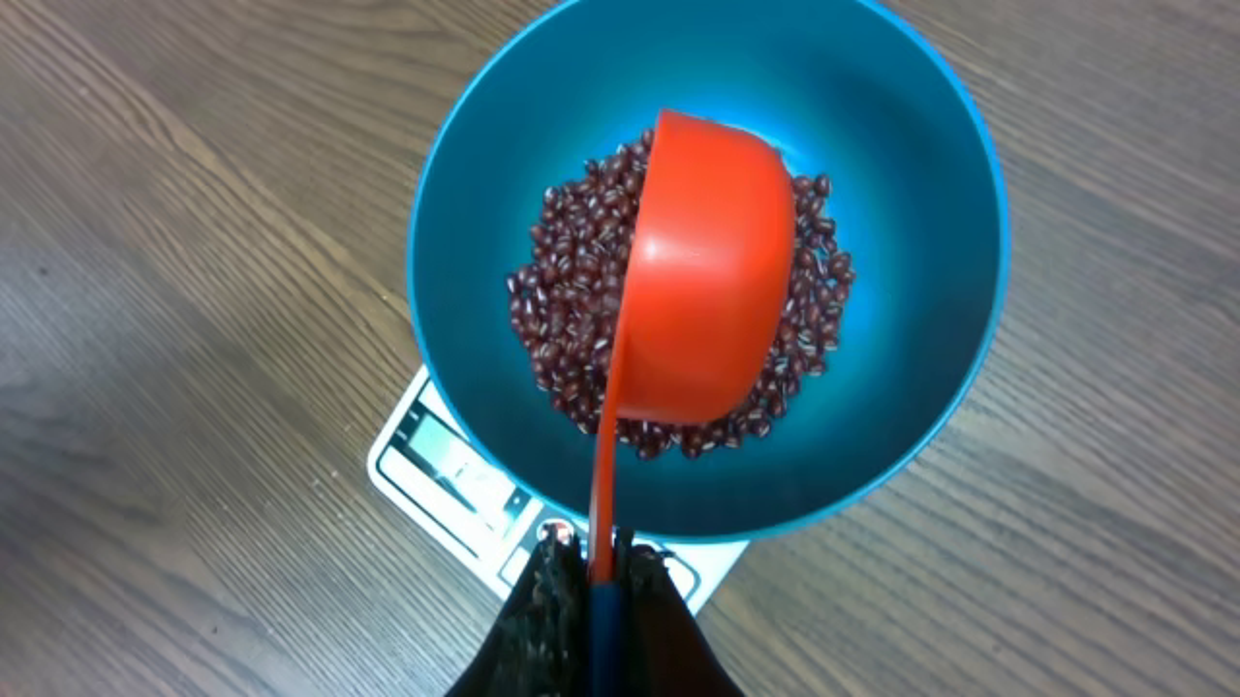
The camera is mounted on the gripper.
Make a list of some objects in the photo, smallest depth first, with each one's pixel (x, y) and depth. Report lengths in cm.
- blue bowl: [845, 90]; 20.0 cm
- white digital kitchen scale: [421, 459]; 27.4 cm

